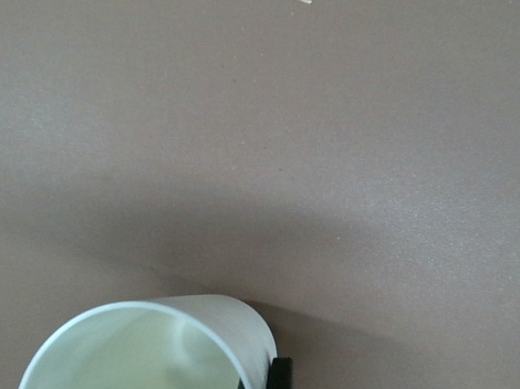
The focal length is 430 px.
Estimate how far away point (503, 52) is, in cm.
19.8
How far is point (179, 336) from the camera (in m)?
0.199
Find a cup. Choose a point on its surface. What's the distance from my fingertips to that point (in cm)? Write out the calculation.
Where the fingertips would meet: at (267, 379), depth ≈ 16.4 cm
Cup: at (127, 363), depth ≈ 16.9 cm
Ahead = object depth - fingertip depth = 16.9 - 16.4 = 0.5 cm
Right of the fingertips ≈ -5.6 cm
Down from the fingertips ≈ -0.5 cm
Distance = √(ahead² + right² + down²) = √(0.5² + (-5.6)² + (-0.5)²) = 5.6 cm
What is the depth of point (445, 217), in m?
0.198
